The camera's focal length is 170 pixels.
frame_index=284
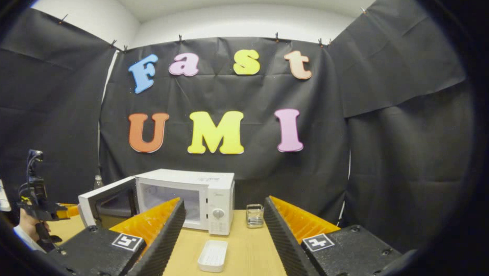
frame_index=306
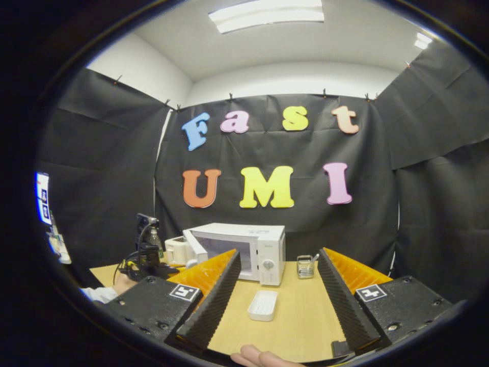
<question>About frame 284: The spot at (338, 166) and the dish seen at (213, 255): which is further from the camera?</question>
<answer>the spot at (338, 166)</answer>
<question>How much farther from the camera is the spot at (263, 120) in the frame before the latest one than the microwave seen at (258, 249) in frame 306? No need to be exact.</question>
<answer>53 centimetres</answer>
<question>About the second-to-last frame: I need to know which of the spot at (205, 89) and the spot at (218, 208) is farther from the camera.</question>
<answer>the spot at (205, 89)</answer>
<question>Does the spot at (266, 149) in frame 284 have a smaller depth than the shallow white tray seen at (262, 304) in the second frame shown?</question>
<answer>no</answer>
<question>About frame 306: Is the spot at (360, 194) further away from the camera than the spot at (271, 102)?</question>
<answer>no</answer>
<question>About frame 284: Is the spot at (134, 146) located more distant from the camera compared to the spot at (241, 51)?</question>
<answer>no</answer>
